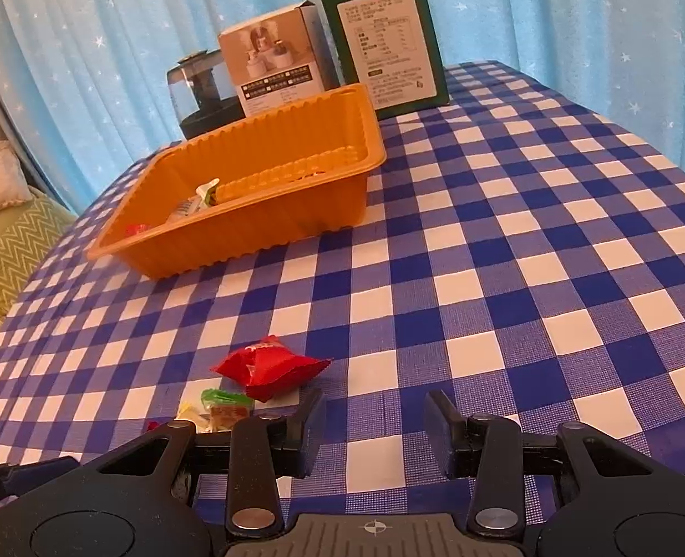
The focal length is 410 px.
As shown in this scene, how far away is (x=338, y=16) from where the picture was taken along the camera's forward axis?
0.437 m

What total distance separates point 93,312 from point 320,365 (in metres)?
0.294

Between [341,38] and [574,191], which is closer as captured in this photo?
[574,191]

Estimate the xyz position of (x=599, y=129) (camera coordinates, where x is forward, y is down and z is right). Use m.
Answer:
(0.359, -0.163, 0.269)

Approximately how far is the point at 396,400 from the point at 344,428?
3.0cm

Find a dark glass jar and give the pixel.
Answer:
(203, 92)

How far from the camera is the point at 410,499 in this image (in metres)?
0.160

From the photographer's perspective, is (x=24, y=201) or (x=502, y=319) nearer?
(x=502, y=319)

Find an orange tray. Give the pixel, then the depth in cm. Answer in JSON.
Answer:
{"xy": [265, 225], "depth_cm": 32.7}

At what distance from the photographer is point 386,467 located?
17.6cm

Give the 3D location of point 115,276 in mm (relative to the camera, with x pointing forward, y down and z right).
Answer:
(418, -5, -257)

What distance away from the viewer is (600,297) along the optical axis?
0.685 feet

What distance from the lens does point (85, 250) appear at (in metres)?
0.507

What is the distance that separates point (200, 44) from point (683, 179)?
0.972 metres

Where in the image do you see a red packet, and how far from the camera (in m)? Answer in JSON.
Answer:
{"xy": [270, 365], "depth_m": 0.208}

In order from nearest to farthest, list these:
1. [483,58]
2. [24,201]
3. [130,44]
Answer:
[483,58], [130,44], [24,201]

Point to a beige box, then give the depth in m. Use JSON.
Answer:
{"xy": [277, 58], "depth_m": 0.547}

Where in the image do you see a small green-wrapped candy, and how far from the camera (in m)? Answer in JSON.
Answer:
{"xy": [227, 404], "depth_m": 0.211}

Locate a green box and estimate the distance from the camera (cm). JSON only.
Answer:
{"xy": [386, 34], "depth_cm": 45.2}

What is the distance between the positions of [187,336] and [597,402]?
0.894 feet

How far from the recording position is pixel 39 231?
1095 mm

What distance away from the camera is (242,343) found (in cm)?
27.2

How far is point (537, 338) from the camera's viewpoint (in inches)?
8.02
